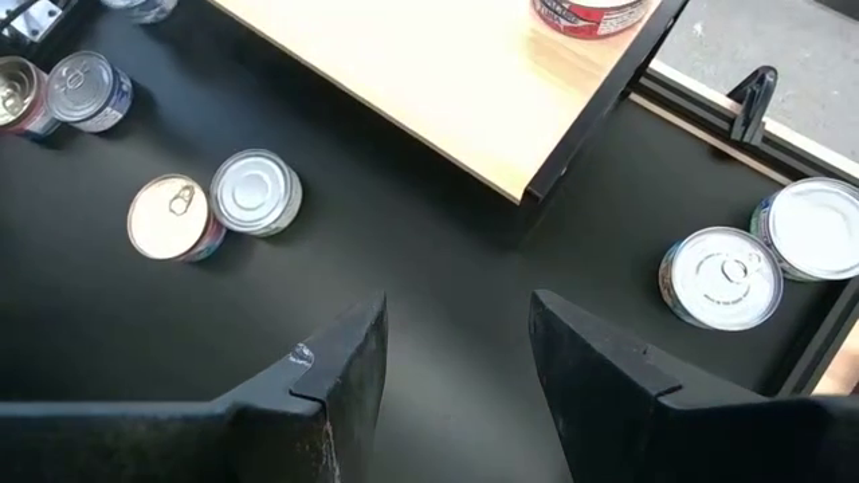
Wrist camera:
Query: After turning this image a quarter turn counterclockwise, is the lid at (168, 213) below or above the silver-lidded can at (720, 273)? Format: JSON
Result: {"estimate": "below"}
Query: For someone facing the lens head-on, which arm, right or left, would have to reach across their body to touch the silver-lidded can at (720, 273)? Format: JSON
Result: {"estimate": "right"}
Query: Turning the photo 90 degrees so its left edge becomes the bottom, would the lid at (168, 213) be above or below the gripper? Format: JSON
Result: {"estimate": "below"}
